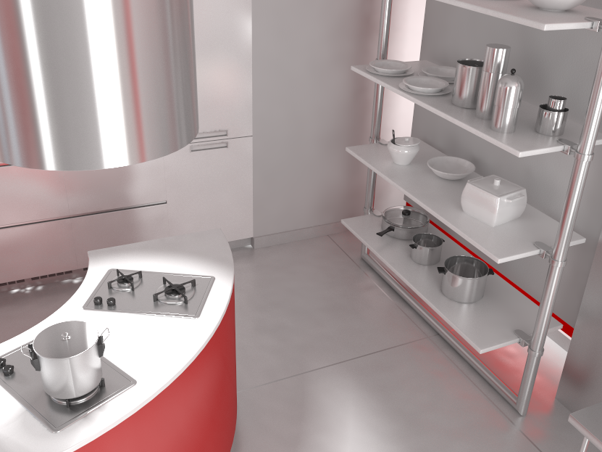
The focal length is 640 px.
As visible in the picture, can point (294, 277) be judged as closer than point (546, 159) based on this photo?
No

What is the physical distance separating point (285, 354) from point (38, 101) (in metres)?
2.33

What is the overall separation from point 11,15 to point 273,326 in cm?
263

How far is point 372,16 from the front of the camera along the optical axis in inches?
169

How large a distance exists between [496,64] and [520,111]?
37 centimetres

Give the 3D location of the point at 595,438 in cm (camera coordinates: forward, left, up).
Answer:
(223, -104, -75)

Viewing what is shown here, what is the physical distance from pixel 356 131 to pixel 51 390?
3.11 m

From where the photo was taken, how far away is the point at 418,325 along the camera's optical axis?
12.9 ft

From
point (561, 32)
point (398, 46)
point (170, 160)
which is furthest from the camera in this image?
point (398, 46)

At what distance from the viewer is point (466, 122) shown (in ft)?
9.56

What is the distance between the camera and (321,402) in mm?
3321

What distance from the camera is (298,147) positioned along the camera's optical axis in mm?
4494

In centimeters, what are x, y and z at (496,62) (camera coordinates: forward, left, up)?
(283, -87, 73)

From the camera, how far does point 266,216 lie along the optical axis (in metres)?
4.64

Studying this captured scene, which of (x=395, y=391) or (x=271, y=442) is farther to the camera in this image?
(x=395, y=391)

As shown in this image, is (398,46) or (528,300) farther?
(398,46)

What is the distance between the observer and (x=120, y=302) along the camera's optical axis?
253cm

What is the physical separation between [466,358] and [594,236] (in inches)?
39.8

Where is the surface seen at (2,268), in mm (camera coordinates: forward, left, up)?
(4012, 1823, -257)

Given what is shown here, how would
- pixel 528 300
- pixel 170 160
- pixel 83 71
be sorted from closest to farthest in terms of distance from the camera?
1. pixel 83 71
2. pixel 528 300
3. pixel 170 160

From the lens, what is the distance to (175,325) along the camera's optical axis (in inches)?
95.3

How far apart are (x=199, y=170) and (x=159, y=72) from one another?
2538 millimetres

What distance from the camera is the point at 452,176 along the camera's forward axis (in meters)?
3.53
